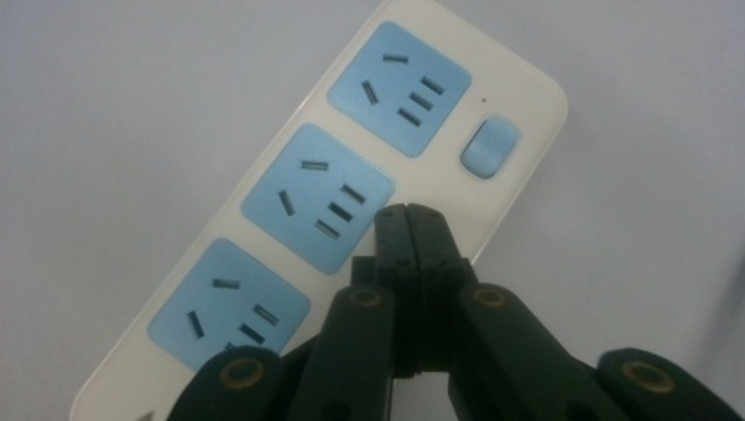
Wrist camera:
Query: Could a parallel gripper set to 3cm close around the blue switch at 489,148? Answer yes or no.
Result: Yes
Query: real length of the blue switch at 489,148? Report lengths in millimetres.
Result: 19mm
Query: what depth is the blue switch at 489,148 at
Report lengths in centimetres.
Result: 10.8cm
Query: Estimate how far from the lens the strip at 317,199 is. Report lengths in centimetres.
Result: 10.9cm
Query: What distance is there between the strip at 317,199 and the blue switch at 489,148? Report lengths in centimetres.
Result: 5.1cm
